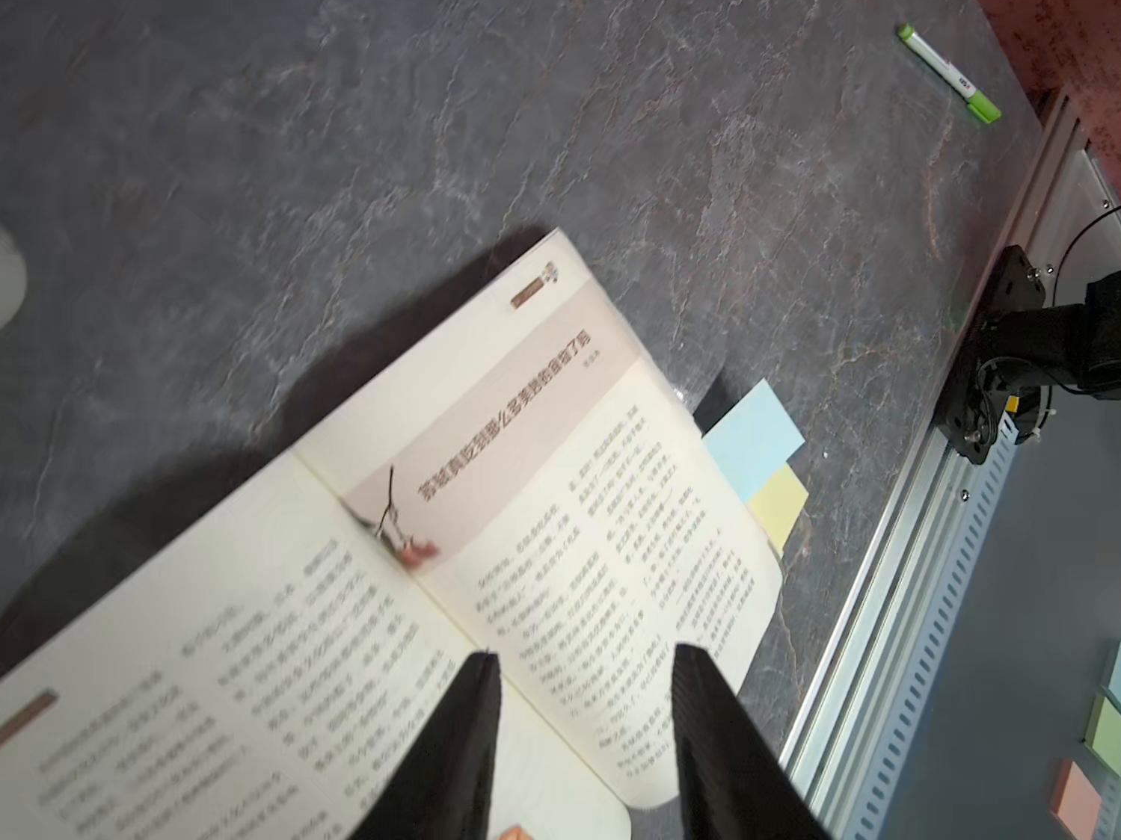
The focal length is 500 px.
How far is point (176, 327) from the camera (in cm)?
21.2
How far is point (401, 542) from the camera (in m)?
0.226
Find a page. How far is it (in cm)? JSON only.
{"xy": [540, 486], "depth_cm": 24.8}
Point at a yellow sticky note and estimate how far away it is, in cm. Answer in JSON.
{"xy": [774, 505], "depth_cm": 35.0}
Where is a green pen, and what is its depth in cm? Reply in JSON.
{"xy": [978, 103], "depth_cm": 45.9}
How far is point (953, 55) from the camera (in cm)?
45.8
